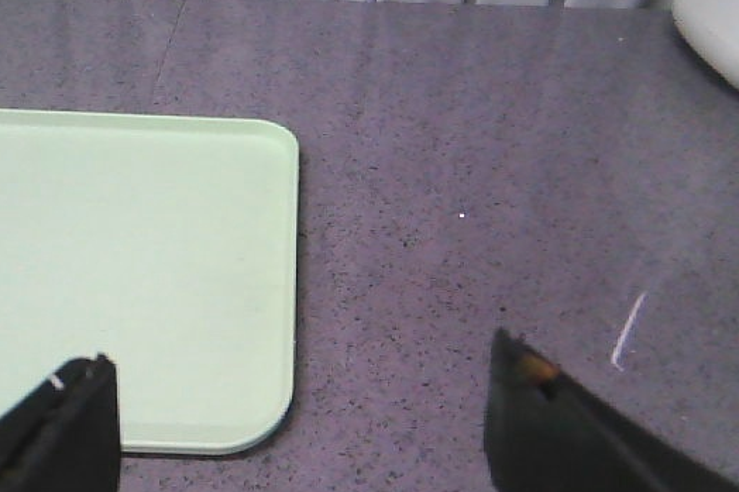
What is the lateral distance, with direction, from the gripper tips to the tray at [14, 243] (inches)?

6.5 in to the left, roughly.

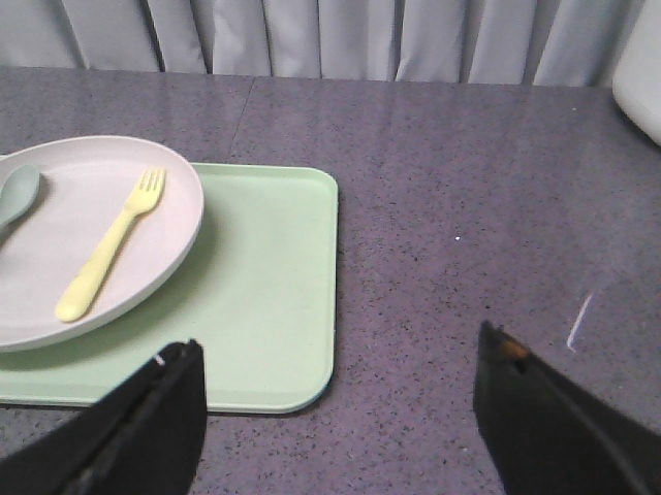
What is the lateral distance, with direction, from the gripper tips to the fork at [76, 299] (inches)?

7.5 in to the left, roughly.

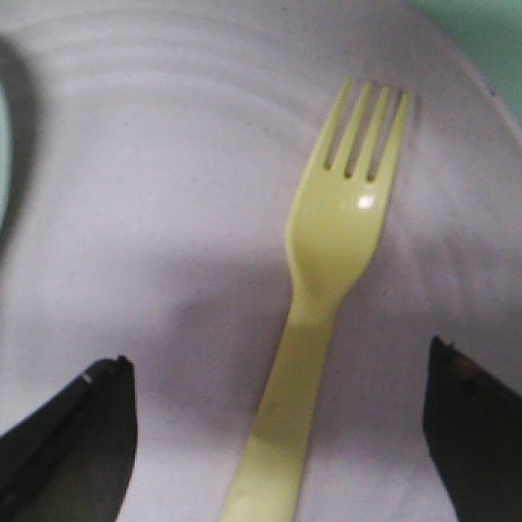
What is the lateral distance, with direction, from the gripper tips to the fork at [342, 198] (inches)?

0.7 in to the right, roughly.

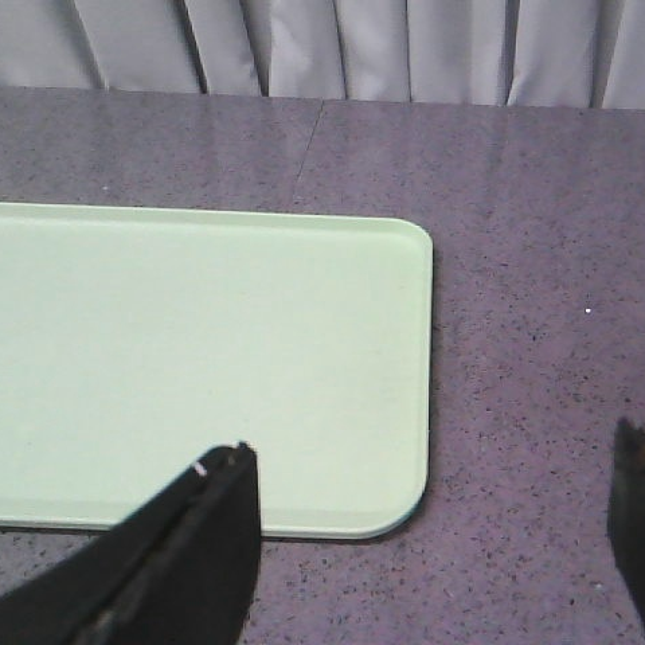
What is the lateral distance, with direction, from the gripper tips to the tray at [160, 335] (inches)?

6.6 in to the left, roughly.

